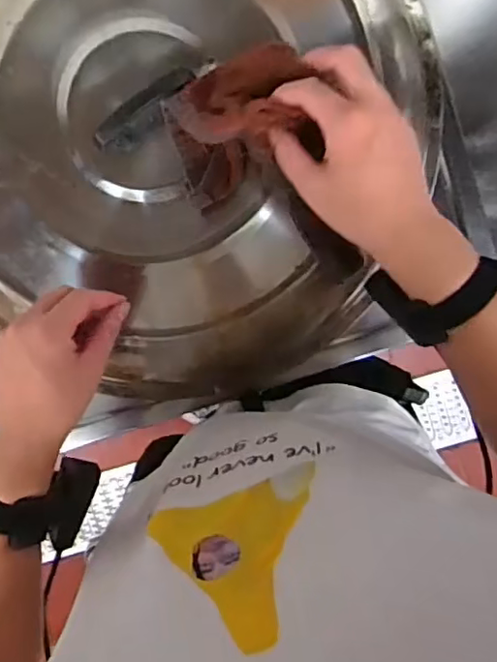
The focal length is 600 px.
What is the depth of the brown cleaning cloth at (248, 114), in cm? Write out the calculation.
Opposite edges: (171, 130), (320, 130)
Real size ≈ 11.8 cm
Size in pixels = 320 - 171 = 149 px
Depth = focal length × real size / size in pixels = 600 × 11.8 / 149 = 47.5 cm
